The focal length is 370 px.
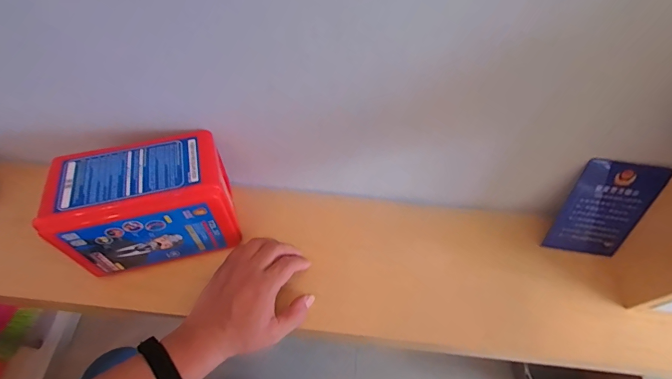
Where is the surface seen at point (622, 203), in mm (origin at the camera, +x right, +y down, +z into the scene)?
(369, 18, 481)

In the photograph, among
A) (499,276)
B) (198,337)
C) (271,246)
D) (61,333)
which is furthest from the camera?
(61,333)

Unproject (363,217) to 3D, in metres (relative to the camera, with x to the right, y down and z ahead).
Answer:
(0.042, 0.044, 0.580)

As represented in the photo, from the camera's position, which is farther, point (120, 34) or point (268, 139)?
point (268, 139)

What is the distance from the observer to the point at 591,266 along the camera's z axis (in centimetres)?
52.7

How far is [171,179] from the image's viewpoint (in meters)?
0.431

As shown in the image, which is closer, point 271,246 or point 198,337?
point 198,337

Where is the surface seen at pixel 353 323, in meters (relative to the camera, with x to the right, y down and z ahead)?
(0.023, 0.174, 0.485)

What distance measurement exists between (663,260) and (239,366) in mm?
1020

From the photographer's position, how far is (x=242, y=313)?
0.435m

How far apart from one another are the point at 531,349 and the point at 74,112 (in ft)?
2.358

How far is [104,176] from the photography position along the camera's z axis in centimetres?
43.3

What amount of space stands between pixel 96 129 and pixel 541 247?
0.686 meters

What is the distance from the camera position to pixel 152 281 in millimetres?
505

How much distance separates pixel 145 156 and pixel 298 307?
0.858ft

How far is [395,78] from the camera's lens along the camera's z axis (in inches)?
26.67

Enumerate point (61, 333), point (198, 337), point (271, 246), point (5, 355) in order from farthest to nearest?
point (61, 333) > point (5, 355) > point (271, 246) > point (198, 337)

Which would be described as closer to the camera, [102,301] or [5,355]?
[102,301]

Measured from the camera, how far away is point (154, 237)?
1.471 ft

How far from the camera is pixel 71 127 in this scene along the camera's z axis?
0.549 m

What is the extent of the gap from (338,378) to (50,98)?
3.206ft

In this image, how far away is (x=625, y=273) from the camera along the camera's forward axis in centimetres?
51.5

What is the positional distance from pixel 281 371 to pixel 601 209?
0.946 m
